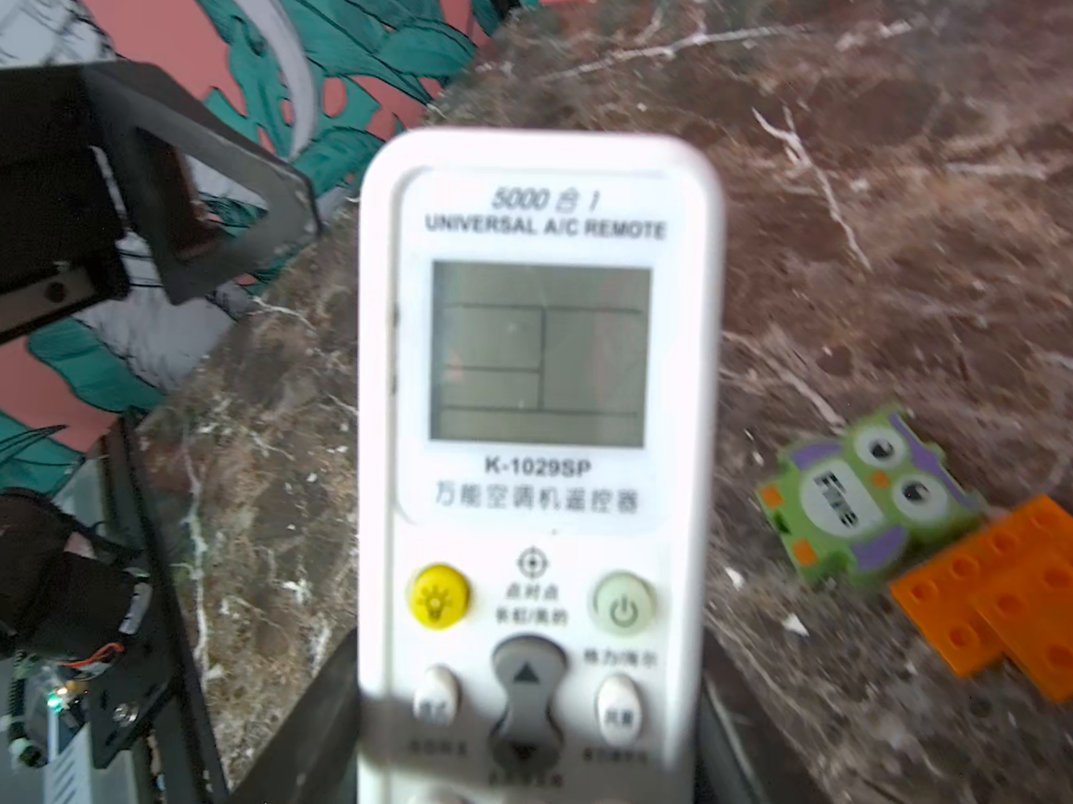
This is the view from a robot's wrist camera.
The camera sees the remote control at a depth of 7 cm.
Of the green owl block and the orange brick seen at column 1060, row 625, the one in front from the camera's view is the orange brick.
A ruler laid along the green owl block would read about 7 cm.
